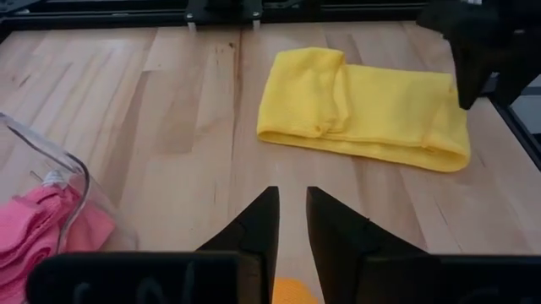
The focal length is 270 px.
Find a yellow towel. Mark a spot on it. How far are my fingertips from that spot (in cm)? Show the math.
Where the fingertips would meet: pixel (297, 202), depth: about 11.0 cm
Yellow towel: pixel (363, 106), depth: about 32.9 cm
Forward = object depth - fingertip depth = 32.9 - 11.0 = 21.9 cm
Right of the fingertips: about 10.0 cm
Down from the fingertips: about -7.6 cm
Distance = sqrt(forward^2 + right^2 + down^2) = sqrt(21.9^2 + 10.0^2 + (-7.6)^2) = 25.2 cm
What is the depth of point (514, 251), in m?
0.247
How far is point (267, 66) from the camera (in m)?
0.397
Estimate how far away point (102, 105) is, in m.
0.355
